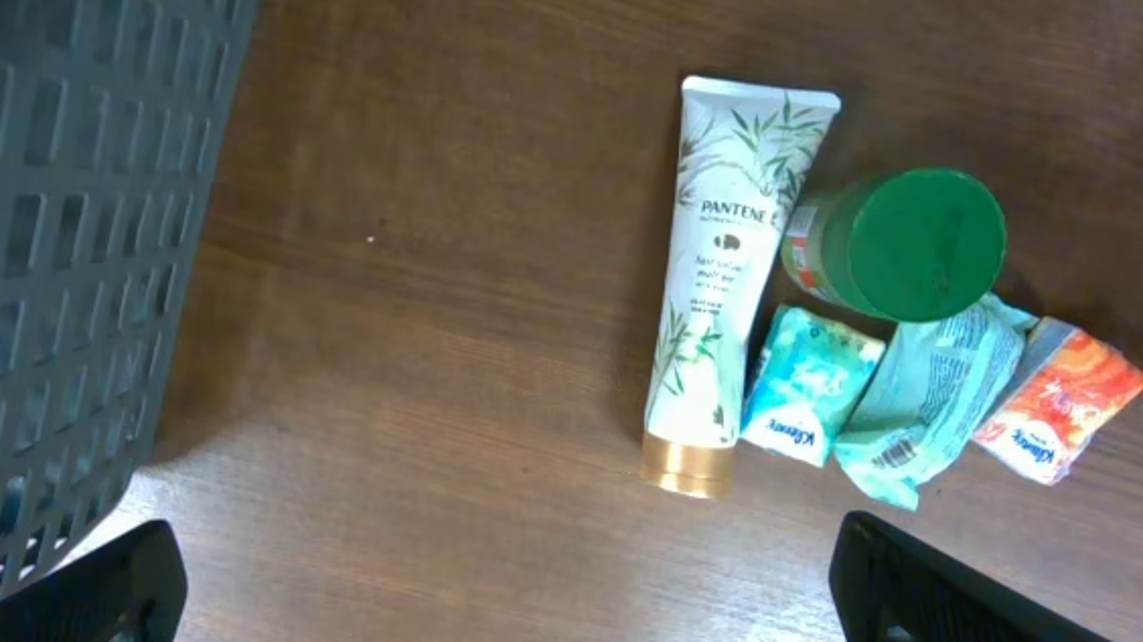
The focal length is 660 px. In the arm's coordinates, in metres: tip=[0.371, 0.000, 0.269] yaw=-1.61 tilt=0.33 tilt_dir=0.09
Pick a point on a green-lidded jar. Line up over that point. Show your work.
Green-lidded jar: pixel (896, 239)
Where the gripper would land: (533, 315)
Offset right in the image ~ 0.153 m
Offset up in the image ~ 0.045 m
Image right, in the arm's axes = (cos(yaw), sin(yaw)) = (cos(-1.61), sin(-1.61)) = (-0.039, -0.999)
Image up, in the arm's axes = (-sin(yaw), cos(yaw)) = (0.999, -0.039)
Move = offset right * image right + offset up * image up = 0.153 * (-0.039, -0.999) + 0.045 * (0.999, -0.039) = (0.039, -0.155) m
New position = tip + move = (0.371, 0.000) + (0.039, -0.155) = (0.410, -0.155) m
Distance to move = sqrt(0.039**2 + (-0.155)**2) = 0.160 m
Already lined up (within 0.02 m)? 0.160 >= 0.02, so no
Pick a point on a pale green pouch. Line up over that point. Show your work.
Pale green pouch: pixel (949, 361)
Where the gripper would land: (533, 315)
Offset right in the image ~ 0.216 m
Offset up in the image ~ -0.017 m
Image right, in the arm's axes = (cos(yaw), sin(yaw)) = (cos(-1.61), sin(-1.61)) = (-0.039, -0.999)
Image up, in the arm's axes = (-sin(yaw), cos(yaw)) = (0.999, -0.039)
Move = offset right * image right + offset up * image up = 0.216 * (-0.039, -0.999) + (-0.017) * (0.999, -0.039) = (-0.025, -0.215) m
New position = tip + move = (0.371, 0.000) + (-0.025, -0.215) = (0.346, -0.215) m
Distance to move = sqrt((-0.025)**2 + (-0.215)**2) = 0.216 m
Already lined up (within 0.02 m)? 0.216 >= 0.02, so no
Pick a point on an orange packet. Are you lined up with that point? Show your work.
Orange packet: pixel (1075, 381)
Where the gripper would land: (533, 315)
Offset right in the image ~ 0.256 m
Offset up in the image ~ -0.020 m
Image right, in the arm's axes = (cos(yaw), sin(yaw)) = (cos(-1.61), sin(-1.61)) = (-0.039, -0.999)
Image up, in the arm's axes = (-sin(yaw), cos(yaw)) = (0.999, -0.039)
Move = offset right * image right + offset up * image up = 0.256 * (-0.039, -0.999) + (-0.020) * (0.999, -0.039) = (-0.030, -0.255) m
New position = tip + move = (0.371, 0.000) + (-0.030, -0.255) = (0.341, -0.255) m
Distance to move = sqrt((-0.030)**2 + (-0.255)**2) = 0.257 m
Lined up (within 0.02 m)? 0.257 >= 0.02, so no
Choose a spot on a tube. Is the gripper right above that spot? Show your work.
Tube: pixel (756, 126)
Where the gripper would land: (533, 315)
Offset right in the image ~ 0.110 m
Offset up in the image ~ 0.100 m
Image right, in the arm's axes = (cos(yaw), sin(yaw)) = (cos(-1.61), sin(-1.61)) = (-0.039, -0.999)
Image up, in the arm's axes = (-sin(yaw), cos(yaw)) = (0.999, -0.039)
Move = offset right * image right + offset up * image up = 0.110 * (-0.039, -0.999) + 0.100 * (0.999, -0.039) = (0.096, -0.114) m
New position = tip + move = (0.371, 0.000) + (0.096, -0.114) = (0.467, -0.114) m
Distance to move = sqrt(0.096**2 + (-0.114)**2) = 0.149 m
Lined up (within 0.02 m)? 0.149 >= 0.02, so no
